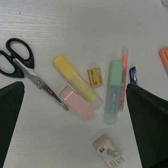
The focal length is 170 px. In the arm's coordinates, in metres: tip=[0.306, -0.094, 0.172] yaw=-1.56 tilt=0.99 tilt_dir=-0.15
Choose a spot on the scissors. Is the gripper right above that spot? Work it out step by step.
Scissors: pixel (15, 61)
Going straight down, the gripper lands at: (56, 83)
Gap right in the image: about -0.070 m
Gap up in the image: about 0.038 m
Image right, in the arm's axes = (cos(yaw), sin(yaw)) = (cos(-1.56), sin(-1.56)) = (0.011, -1.000)
Image up, in the arm's axes = (-sin(yaw), cos(yaw)) = (1.000, 0.011)
Move = gap right * image right + gap up * image up = -0.070 * (0.011, -1.000) + 0.038 * (1.000, 0.011) = (0.037, 0.070) m
Target = tip + move = (0.306, -0.094) + (0.037, 0.070) = (0.343, -0.024) m
Length of the move = sqrt(0.037^2 + 0.070^2) = 0.079 m
Lined up (within 0.02 m)? 0.079 >= 0.02, so no
